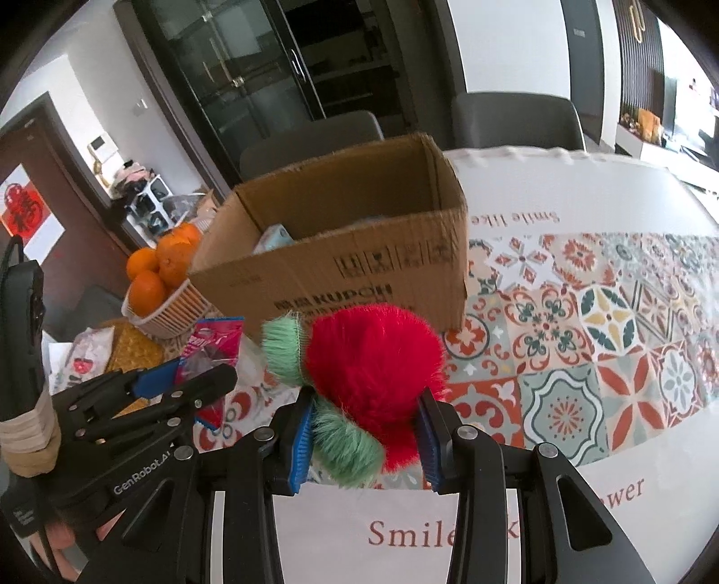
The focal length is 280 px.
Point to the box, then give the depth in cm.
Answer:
(341,269), 19.8 cm

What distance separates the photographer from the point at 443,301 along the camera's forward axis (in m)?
0.228

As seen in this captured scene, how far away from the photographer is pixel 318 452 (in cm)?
9.1

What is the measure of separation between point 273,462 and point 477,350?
0.768ft

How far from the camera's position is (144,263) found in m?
0.408

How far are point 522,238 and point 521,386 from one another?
0.206 meters

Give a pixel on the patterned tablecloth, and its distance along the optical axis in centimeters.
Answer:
[584,337], 22.4 centimeters

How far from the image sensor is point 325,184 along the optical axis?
289 mm

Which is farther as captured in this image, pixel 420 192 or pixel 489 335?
pixel 420 192

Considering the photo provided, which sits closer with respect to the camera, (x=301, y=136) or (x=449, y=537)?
(x=449, y=537)

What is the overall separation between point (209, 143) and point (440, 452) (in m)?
1.866

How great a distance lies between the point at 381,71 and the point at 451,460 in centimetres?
326.3

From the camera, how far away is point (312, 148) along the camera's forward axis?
0.549m

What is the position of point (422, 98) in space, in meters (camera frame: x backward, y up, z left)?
(-1.168, 1.157, -0.323)

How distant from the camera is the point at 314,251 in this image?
7.25 inches

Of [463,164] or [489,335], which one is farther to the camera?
[463,164]

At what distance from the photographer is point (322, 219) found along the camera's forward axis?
0.327 metres

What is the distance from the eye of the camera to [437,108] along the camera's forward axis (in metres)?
1.201

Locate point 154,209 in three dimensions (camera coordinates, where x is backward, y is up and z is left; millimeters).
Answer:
(-1312, 642, 1333)
